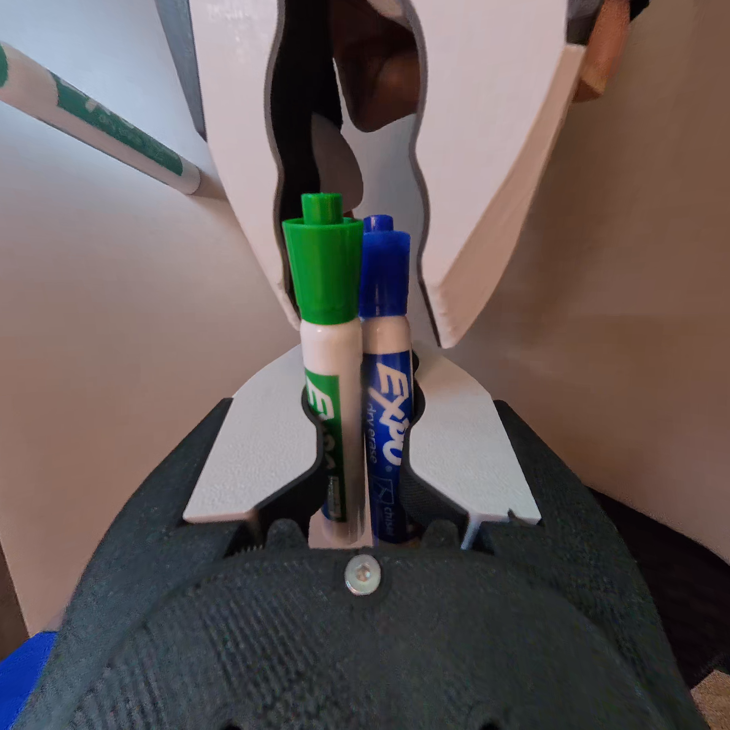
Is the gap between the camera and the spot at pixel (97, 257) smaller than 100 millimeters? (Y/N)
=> N
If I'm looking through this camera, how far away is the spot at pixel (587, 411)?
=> 192 millimeters
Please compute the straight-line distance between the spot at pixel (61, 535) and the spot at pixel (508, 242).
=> 380 millimeters
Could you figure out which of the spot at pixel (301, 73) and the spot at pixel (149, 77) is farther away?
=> The spot at pixel (149, 77)
